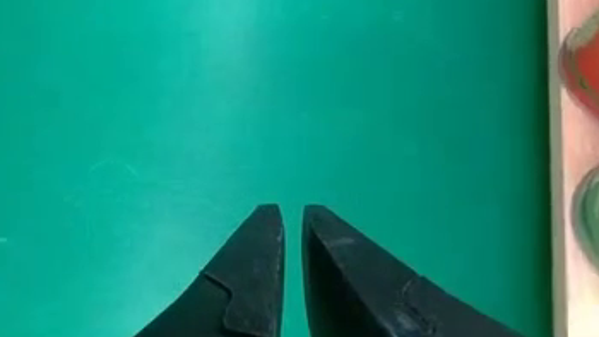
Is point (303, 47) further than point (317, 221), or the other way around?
point (303, 47)

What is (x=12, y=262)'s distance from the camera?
28.8 cm

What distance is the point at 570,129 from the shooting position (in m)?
0.293

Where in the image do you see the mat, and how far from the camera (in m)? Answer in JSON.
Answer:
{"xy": [50, 93], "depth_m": 0.322}

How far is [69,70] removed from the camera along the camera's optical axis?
329 mm

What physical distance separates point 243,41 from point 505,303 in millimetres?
209

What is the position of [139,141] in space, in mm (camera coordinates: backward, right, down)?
(-317, -93, -16)

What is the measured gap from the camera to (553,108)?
30.6 centimetres

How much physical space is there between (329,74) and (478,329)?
0.288 metres

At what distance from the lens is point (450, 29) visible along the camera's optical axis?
359 mm

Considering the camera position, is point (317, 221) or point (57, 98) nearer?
point (317, 221)

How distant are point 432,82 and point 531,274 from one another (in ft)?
0.397

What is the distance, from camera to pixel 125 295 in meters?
0.289

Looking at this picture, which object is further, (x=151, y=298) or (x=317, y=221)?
(x=151, y=298)

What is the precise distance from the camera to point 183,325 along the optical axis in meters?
0.062

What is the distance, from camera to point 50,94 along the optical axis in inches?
12.69

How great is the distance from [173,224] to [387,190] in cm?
12.0

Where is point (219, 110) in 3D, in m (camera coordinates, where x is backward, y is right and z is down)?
(-0.328, -0.048, -0.035)
